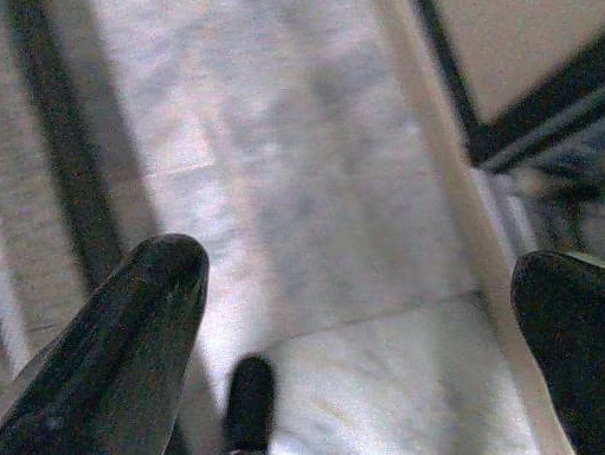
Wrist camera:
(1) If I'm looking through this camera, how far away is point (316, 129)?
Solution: 68.7cm
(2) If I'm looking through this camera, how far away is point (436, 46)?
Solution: 67.1cm
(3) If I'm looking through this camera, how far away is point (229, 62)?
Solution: 70.5cm
